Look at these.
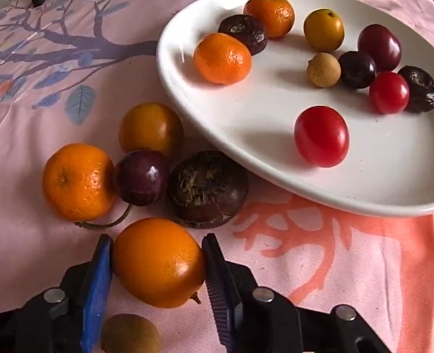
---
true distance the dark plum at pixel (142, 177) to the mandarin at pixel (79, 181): 30 mm
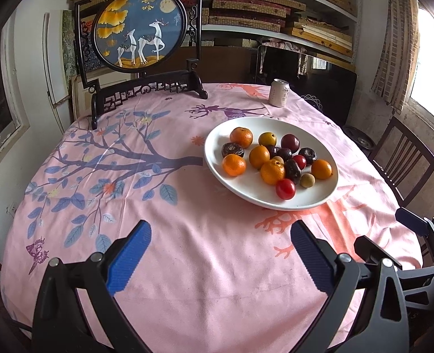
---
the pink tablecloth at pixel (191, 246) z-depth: 204 mm
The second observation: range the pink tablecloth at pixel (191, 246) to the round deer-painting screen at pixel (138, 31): 572 mm
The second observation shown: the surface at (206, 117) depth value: 427 mm
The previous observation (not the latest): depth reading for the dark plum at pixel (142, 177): 122 mm
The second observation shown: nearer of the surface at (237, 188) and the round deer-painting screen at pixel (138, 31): the surface at (237, 188)
